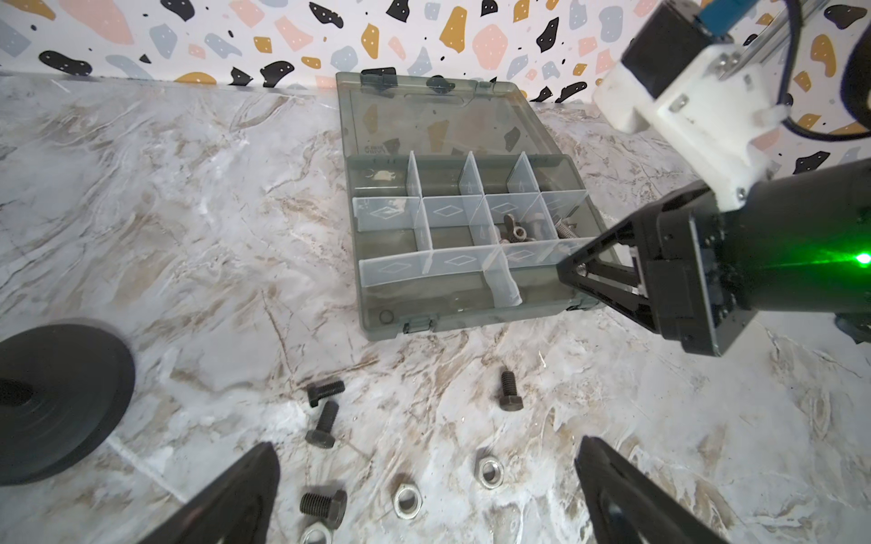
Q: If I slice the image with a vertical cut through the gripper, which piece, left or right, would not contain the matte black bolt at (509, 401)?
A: Left
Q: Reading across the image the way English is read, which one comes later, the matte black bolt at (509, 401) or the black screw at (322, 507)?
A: The matte black bolt
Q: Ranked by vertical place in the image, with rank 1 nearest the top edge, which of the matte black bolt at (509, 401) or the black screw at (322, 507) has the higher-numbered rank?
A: The black screw
